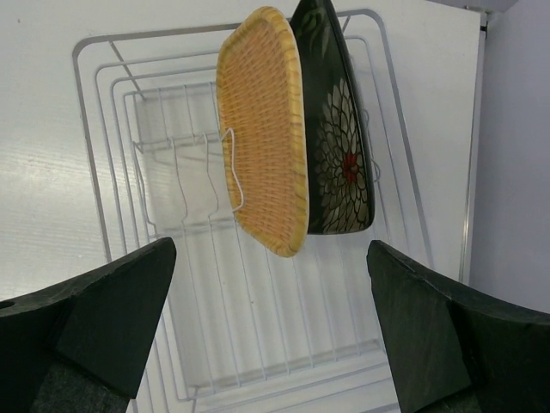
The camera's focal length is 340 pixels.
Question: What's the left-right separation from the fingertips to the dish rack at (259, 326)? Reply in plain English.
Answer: I need to move sideways to line up with the dish rack at (259, 326), and the move is 0.9 in to the left.

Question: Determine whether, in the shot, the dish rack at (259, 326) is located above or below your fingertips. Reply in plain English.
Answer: The dish rack at (259, 326) appears below the fingertips in the shot.

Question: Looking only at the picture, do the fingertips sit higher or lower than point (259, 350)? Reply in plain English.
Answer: In the picture, the fingertips appear higher than point (259, 350).

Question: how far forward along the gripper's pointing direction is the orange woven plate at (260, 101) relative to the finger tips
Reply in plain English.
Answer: Only counting the approach direction, the orange woven plate at (260, 101) is forward of the fingertip plane by 6.8 in.

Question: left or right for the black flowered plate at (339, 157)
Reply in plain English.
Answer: To grasp the black flowered plate at (339, 157), the jaws have to slide right.

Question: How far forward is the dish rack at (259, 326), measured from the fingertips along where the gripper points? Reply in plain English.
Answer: The gripper's remaining advance to be level with the dish rack at (259, 326) is 2.8 in.

